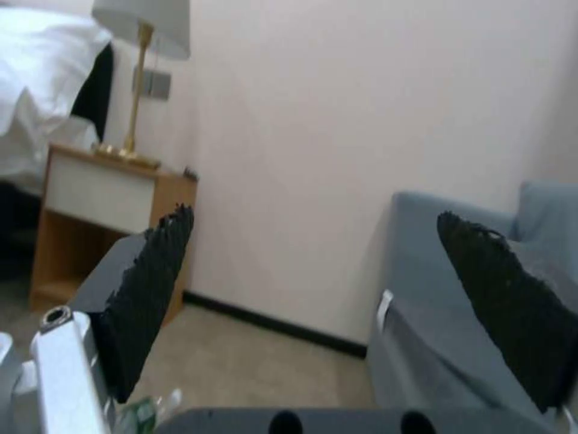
Please verify whether the lens is less than 2 feet from the surface at 340,208. Write 1 for yes and 0 for no.
Answer: 0
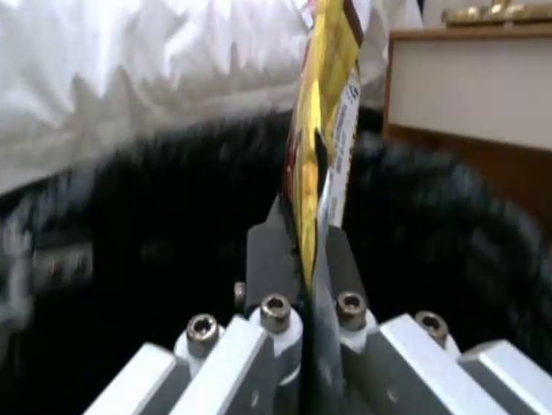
Please verify whether the lens is less than 2 feet from the surface at 516,163. Write 1 for yes and 0 for no.
Answer: 0
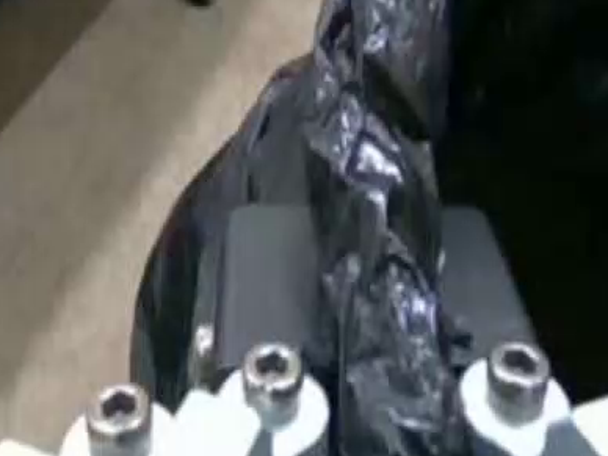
Please verify whether the lens is less than 6 feet from the surface at 14,25. Write 1 for yes and 0 for no.
Answer: 1
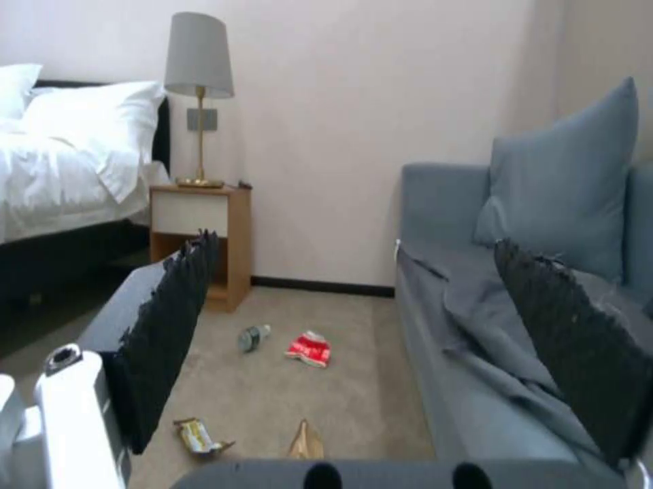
Please verify whether the lens is less than 2 feet from the surface at 494,94. Write 1 for yes and 0 for no.
Answer: 0
